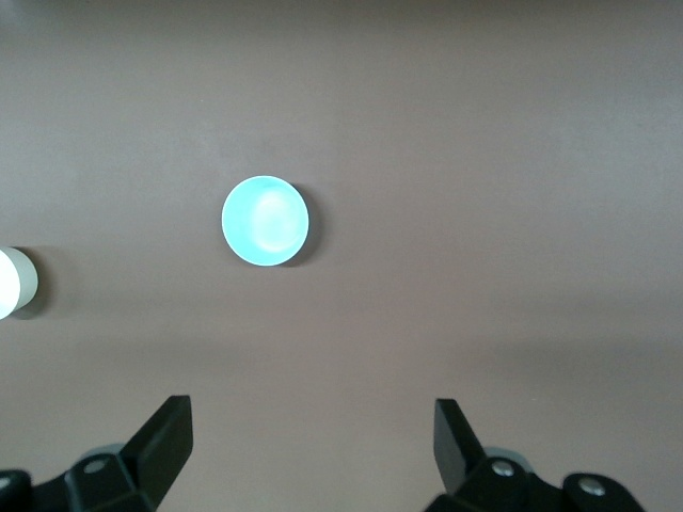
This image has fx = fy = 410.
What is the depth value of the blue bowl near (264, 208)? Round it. About 59 centimetres.
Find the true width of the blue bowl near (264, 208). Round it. Maybe 12 centimetres.
